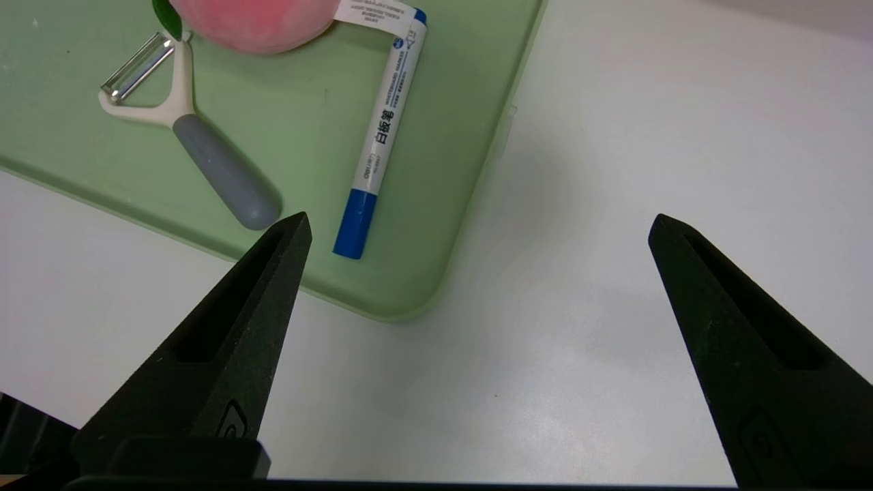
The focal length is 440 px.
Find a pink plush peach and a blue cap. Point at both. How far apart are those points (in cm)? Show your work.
Pink plush peach: at (256, 26), depth ≈ 22.0 cm
Blue cap: at (362, 200), depth ≈ 24.8 cm
Gap in the image plane ≈ 9.7 cm
Depth gap = 24.8 − 22.0 = 2.8 cm
Straight-line distance = √(gap in the image plane² + depth gap²) = √(9.7² + 2.8²) = 10.1 cm
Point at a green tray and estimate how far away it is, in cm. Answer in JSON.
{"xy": [286, 101], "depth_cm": 27.0}
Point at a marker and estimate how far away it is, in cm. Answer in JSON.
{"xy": [404, 46], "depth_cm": 24.5}
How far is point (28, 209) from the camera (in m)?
0.294
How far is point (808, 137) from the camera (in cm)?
23.3
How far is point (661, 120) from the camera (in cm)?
24.3
